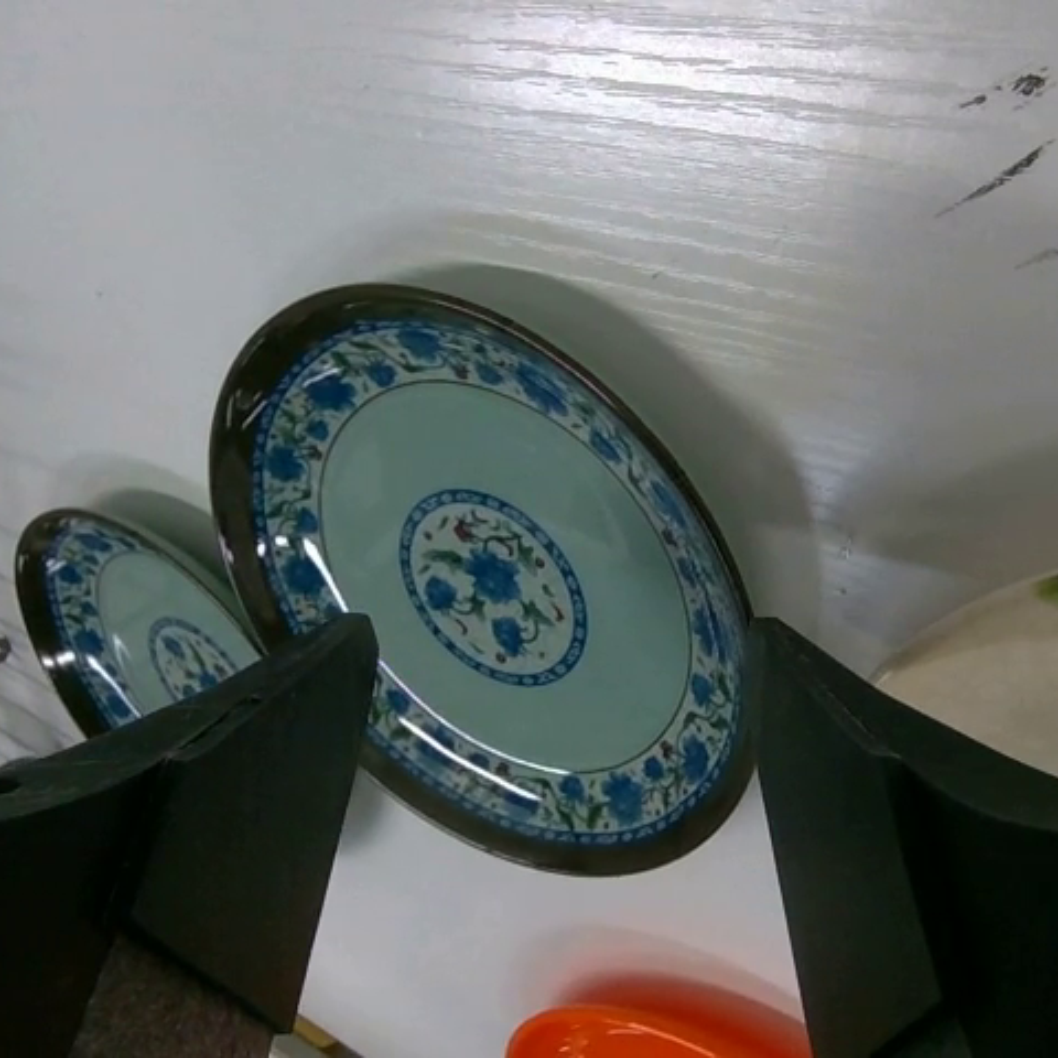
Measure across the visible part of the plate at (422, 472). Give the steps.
Physical size ~ 14.6 cm
Opposite edges: (276, 318), (705, 836)
Size in pixels = sqrt((705 - 276)**2 + (836 - 318)**2) = 673 px
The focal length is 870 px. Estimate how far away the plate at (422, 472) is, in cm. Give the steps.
Depth = focal length * physical size / size in pixels = 870 * 14.6 / 673 = 18.9 cm
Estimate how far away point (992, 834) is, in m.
0.06
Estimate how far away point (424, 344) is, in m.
0.18
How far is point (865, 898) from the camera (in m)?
0.08
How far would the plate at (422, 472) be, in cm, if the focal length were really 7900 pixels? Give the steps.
Depth = focal length * physical size / size in pixels = 7900 * 14.6 / 673 = 171.4 cm
